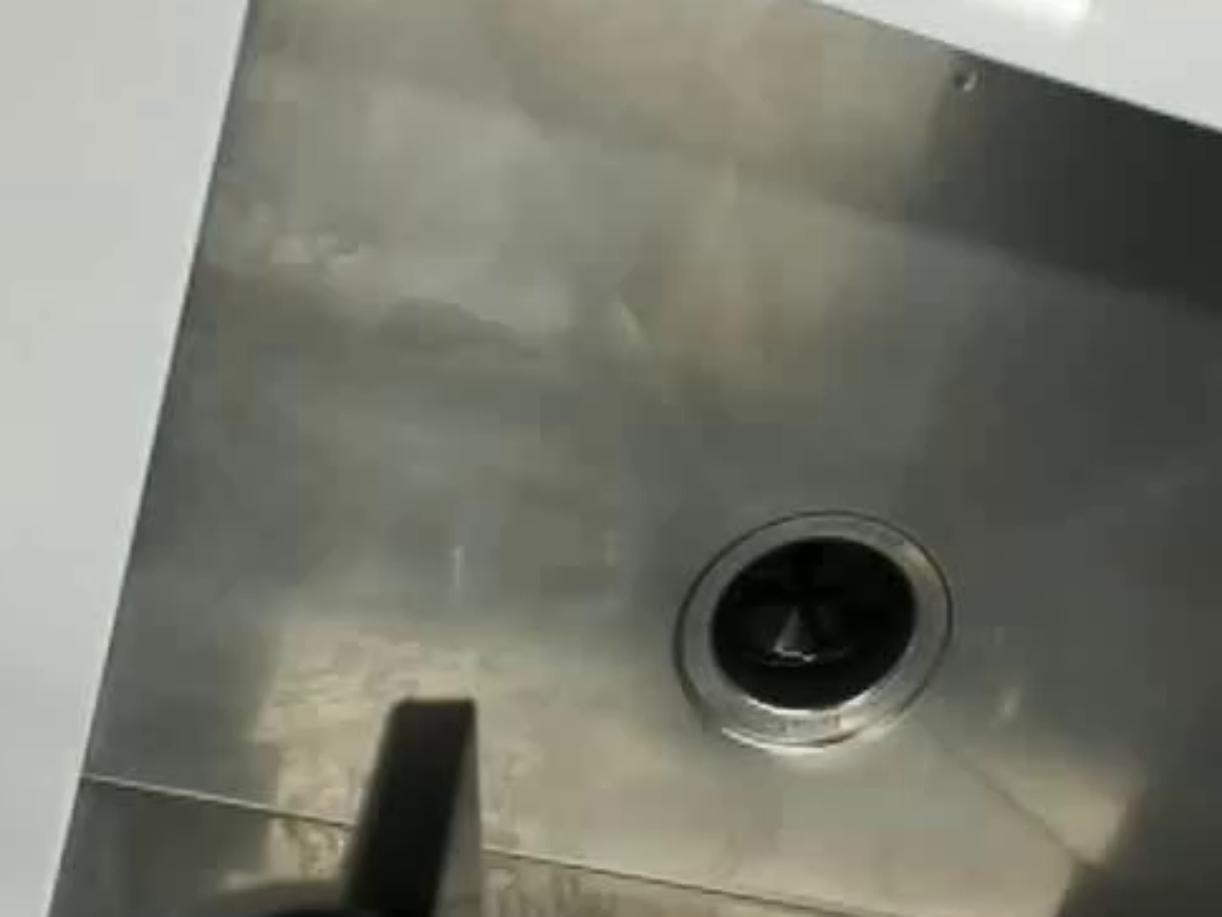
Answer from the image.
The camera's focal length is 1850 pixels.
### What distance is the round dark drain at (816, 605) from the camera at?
30.6 inches

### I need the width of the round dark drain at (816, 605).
4.5 inches

